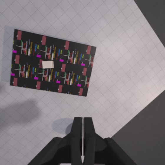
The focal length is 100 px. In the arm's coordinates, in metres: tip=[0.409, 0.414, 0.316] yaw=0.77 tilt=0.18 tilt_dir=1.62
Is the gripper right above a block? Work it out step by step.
Block: pixel (47, 64)
Going straight down, the gripper lands at: (75, 85)
Error right in the picture ≈ -0.080 m
Error up in the picture ≈ 0.069 m
Picture right, in the arm's axes = (cos(yaw), sin(yaw)) = (cos(0.77), sin(0.77)) = (0.718, 0.696)
Picture up, in the arm's axes = (-sin(yaw), cos(yaw)) = (-0.696, 0.718)
Move = error right × picture right + error up × picture up = -0.080 × (0.718, 0.696) + 0.069 × (-0.696, 0.718) = (-0.105, -0.006) m
New position = tip + move = (0.409, 0.414) + (-0.105, -0.006) = (0.304, 0.408) m
Length of the move = √((-0.105)² + (-0.006)²) = 0.105 m
Lined up (within 0.02 m)? 0.105 ≥ 0.02, so no
